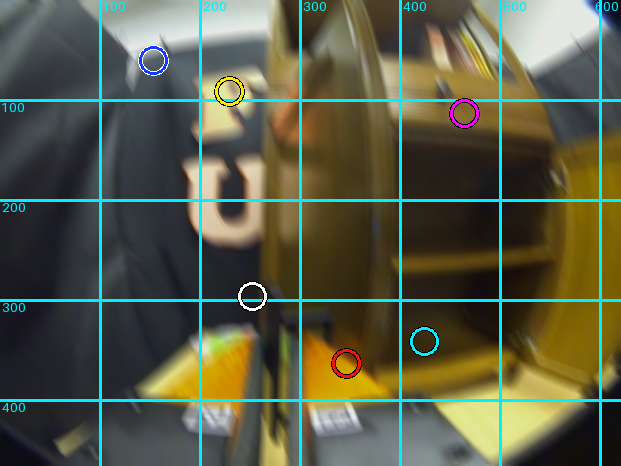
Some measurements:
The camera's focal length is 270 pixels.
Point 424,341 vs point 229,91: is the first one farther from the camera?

no

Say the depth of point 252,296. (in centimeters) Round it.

93 centimetres

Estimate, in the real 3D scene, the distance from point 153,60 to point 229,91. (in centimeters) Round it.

51 centimetres

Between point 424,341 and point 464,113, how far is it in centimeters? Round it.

60 centimetres

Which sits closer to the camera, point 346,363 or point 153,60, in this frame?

point 346,363

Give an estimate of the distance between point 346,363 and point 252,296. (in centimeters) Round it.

88 centimetres

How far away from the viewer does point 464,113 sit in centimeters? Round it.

36 centimetres

